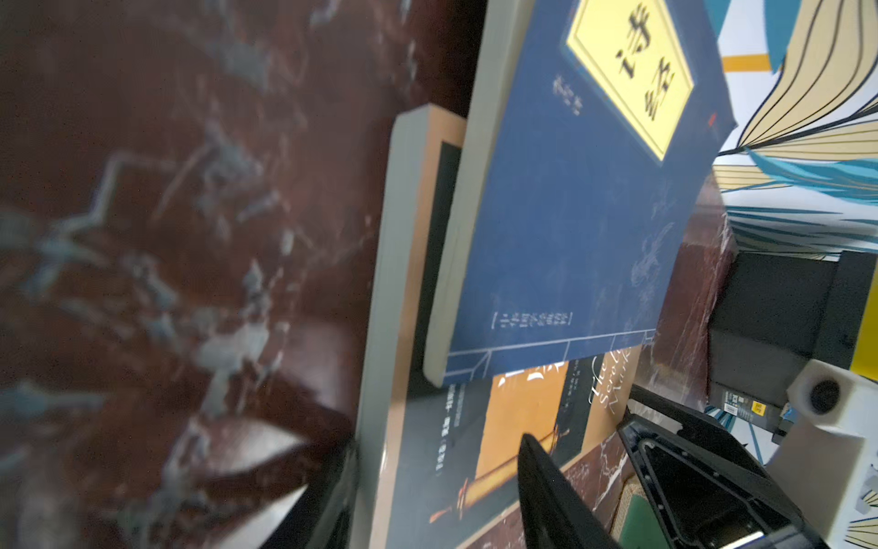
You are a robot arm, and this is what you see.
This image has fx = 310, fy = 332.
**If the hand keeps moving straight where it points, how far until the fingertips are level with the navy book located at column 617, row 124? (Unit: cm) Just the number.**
5.4

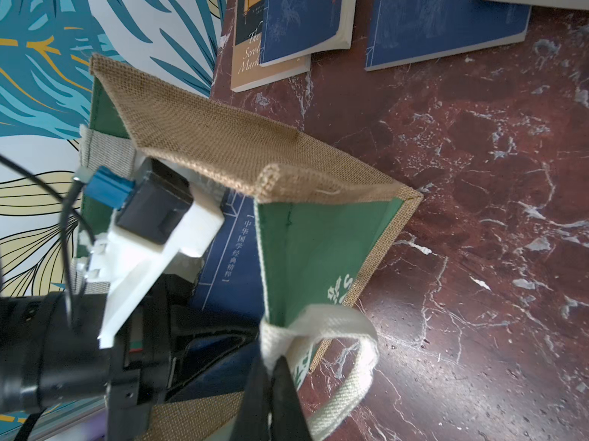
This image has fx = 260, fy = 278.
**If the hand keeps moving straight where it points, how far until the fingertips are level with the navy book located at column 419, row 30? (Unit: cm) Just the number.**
23.9

